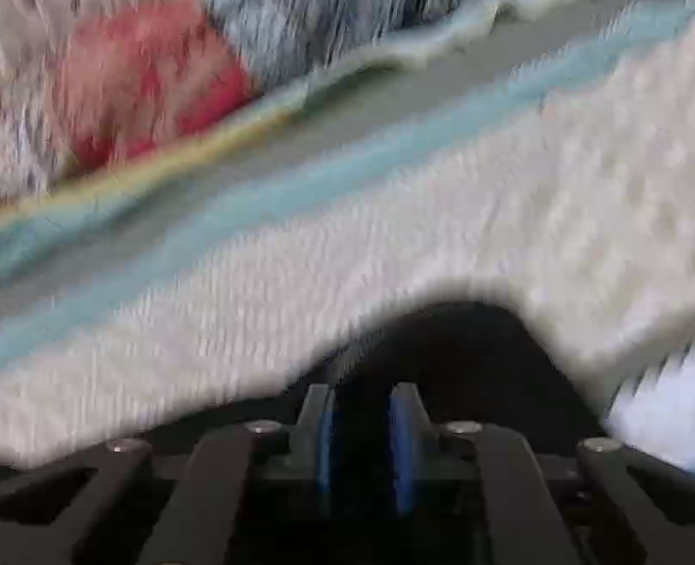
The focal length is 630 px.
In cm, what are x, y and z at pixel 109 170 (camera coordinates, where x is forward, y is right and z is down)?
(70.5, -27.7, -12.8)

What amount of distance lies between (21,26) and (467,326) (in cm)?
137.8

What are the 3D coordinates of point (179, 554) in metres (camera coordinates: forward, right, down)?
(0.063, -0.018, 0.029)

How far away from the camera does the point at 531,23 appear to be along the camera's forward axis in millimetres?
632

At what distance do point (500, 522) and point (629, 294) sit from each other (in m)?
0.215

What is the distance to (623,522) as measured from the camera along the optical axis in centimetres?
6.8

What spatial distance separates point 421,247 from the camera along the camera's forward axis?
37.2 cm

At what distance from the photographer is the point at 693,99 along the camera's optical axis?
357mm

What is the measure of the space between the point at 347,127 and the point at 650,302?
0.406m

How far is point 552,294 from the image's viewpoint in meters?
0.282

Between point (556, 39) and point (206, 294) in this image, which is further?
point (556, 39)

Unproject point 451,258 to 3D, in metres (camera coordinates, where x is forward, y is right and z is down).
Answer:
(0.348, 0.057, -0.013)

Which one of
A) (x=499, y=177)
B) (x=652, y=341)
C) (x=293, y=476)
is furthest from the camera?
(x=499, y=177)

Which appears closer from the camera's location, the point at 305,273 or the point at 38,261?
the point at 305,273

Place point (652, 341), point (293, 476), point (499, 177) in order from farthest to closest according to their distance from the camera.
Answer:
point (499, 177) → point (652, 341) → point (293, 476)

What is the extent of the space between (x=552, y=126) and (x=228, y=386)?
27.5 cm

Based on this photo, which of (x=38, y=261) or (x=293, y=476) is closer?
(x=293, y=476)

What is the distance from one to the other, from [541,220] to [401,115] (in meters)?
0.271

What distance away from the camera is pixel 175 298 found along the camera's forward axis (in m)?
0.471

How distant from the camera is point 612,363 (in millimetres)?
233

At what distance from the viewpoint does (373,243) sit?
402 millimetres

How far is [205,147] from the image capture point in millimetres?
673
